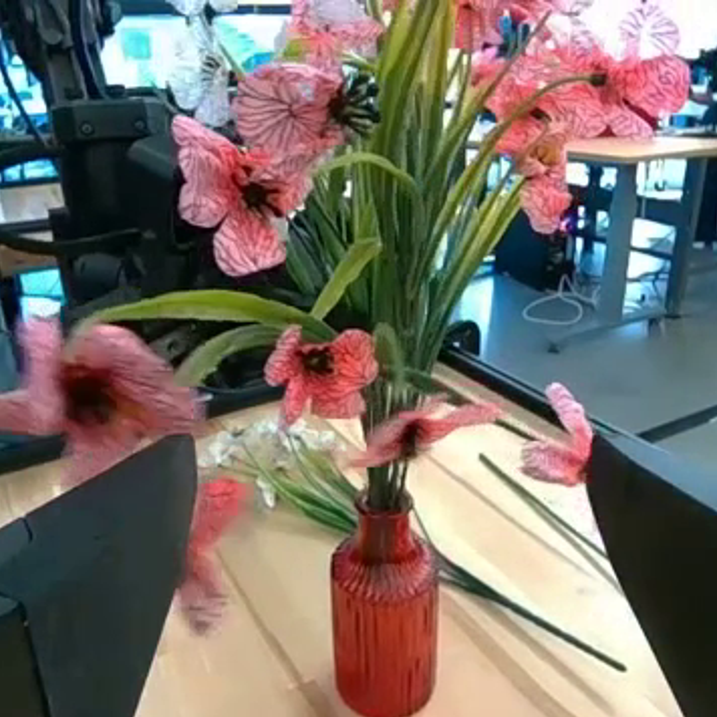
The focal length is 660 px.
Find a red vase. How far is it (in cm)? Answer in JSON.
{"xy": [383, 562], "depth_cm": 33.0}
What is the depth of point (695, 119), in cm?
334.5
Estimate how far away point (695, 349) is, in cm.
278.4
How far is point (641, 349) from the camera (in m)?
2.809
